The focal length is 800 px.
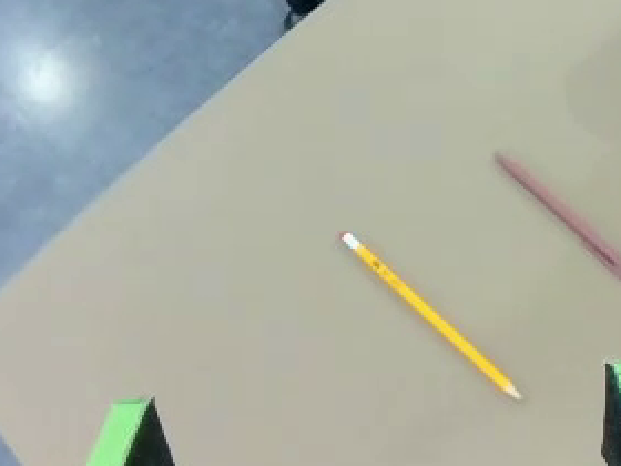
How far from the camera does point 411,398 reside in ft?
1.860

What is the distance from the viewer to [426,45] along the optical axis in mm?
670

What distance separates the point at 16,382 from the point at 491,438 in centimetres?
37.2

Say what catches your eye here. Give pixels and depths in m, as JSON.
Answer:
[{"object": "yellow pen", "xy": [431, 316], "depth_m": 0.582}]

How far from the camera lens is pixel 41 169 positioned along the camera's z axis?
180.6cm

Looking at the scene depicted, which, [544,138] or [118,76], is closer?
[544,138]

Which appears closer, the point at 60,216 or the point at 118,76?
the point at 60,216

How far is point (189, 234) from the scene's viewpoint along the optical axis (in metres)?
0.641

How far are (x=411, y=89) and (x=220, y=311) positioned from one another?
0.784 ft

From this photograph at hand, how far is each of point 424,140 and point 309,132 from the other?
0.311 feet

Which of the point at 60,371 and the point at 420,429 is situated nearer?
the point at 420,429

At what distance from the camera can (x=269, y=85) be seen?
0.679 meters

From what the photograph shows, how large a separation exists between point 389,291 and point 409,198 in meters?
0.077

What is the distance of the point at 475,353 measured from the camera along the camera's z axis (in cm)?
56.7

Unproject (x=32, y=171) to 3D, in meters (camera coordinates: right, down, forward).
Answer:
(-0.654, -0.135, 1.812)

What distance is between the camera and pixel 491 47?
26.01 inches

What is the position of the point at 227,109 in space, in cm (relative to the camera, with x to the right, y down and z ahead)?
(-7.1, -10.4, 67.7)

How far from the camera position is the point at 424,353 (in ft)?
1.894
